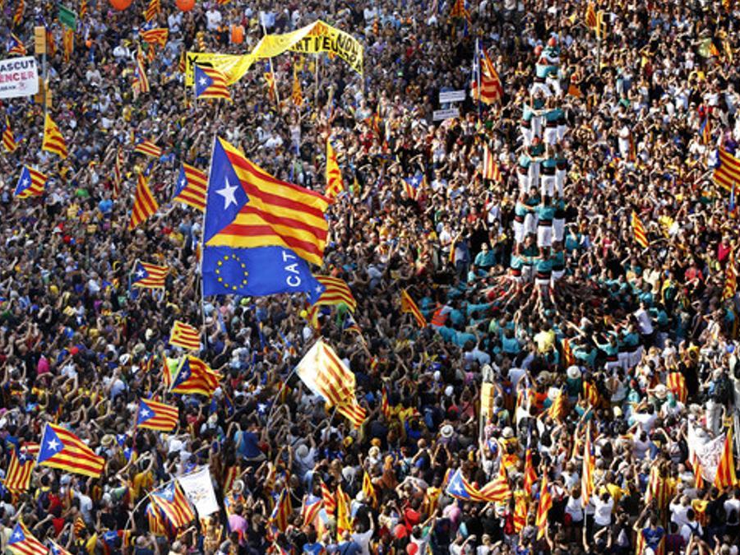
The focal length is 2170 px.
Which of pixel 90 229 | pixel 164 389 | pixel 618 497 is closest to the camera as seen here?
pixel 618 497

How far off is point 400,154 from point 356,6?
10.2 meters

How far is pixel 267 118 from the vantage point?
157ft

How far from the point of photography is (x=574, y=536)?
26577 mm

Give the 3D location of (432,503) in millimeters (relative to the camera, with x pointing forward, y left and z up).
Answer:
(27601, -801, -2881)

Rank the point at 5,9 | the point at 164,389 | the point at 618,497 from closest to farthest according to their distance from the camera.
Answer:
the point at 618,497
the point at 164,389
the point at 5,9

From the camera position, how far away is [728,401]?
30.6m

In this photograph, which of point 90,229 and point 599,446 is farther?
point 90,229

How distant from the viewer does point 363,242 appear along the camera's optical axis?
39162 millimetres

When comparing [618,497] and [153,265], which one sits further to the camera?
[153,265]

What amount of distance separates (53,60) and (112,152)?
7537 mm

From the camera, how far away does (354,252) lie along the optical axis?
38.7m

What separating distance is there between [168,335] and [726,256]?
30.8 feet

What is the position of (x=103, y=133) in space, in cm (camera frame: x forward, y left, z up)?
(4890, 601, 324)

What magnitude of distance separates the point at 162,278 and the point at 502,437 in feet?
34.0

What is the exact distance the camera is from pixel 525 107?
1428 inches

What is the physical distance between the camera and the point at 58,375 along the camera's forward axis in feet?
116

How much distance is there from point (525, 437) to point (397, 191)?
1203cm

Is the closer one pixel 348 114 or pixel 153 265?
pixel 153 265

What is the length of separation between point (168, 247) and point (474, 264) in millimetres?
6397

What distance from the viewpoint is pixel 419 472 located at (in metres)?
28.8

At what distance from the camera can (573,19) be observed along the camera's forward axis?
47941mm

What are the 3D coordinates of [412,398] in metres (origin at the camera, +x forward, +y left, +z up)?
(32.21, -0.63, -1.80)
